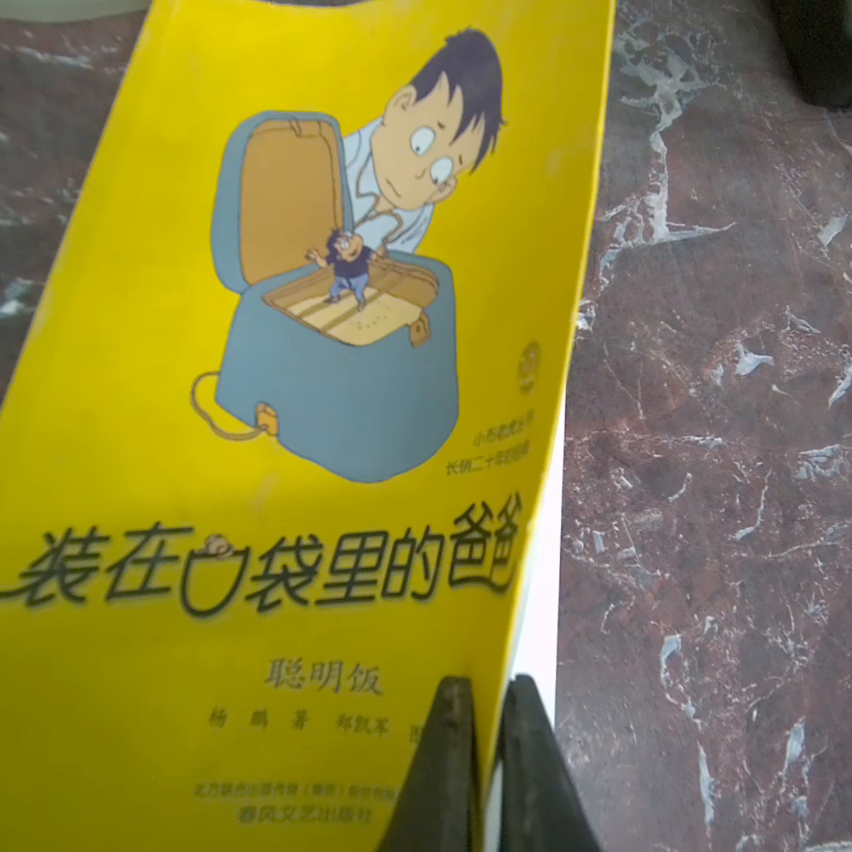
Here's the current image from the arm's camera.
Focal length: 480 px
With depth held fixed, what translation aligns the gripper with the yellow cover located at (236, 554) in mm? Roughly is fine. Just the number. Count right and down as positive.
=> (-57, -13)
How much more must the gripper move forward for its fingers to be level with the yellow cover in mm? Roughly is fine. Just the number.
=> 24
